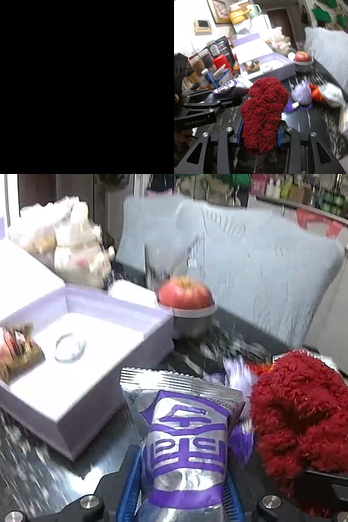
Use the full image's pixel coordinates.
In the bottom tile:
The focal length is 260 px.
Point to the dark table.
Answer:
[19,462]

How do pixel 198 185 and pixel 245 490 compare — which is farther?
pixel 198 185

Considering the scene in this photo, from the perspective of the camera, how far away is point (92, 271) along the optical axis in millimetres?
438

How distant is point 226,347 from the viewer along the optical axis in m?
0.394

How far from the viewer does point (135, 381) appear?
0.125 metres

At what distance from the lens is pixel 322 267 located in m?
0.458

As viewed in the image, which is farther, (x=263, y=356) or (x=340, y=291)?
(x=340, y=291)

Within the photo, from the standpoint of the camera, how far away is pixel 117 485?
0.082 m

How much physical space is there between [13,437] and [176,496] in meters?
0.242

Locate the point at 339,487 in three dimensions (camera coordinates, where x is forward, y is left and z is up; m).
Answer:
(0.087, -0.077, -0.061)

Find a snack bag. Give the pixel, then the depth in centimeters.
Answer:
(185, 459), 8.7 centimeters

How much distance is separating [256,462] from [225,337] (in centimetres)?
22.8

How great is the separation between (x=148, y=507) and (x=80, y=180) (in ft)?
12.070

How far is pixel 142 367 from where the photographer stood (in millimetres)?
311

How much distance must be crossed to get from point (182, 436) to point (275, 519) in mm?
47

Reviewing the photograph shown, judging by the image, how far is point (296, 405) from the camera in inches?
4.75

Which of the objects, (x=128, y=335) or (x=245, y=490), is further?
(x=128, y=335)

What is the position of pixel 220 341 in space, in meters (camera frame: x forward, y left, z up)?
(0.405, -0.073, 0.010)

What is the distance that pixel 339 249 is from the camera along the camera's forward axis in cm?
42.5
